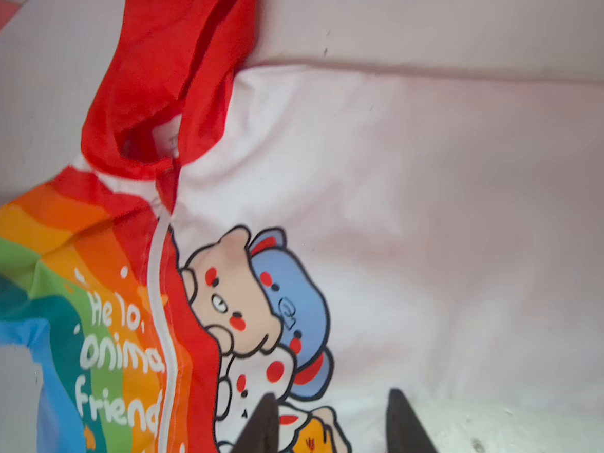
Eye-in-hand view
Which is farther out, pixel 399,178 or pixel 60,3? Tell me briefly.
It's pixel 60,3.
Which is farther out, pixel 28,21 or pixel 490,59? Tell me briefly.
It's pixel 28,21.
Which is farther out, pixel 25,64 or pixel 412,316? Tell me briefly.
It's pixel 25,64.
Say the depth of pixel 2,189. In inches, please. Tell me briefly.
Estimated at 19.8 in.
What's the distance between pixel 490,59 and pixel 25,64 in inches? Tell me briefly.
Close to 23.1 in.
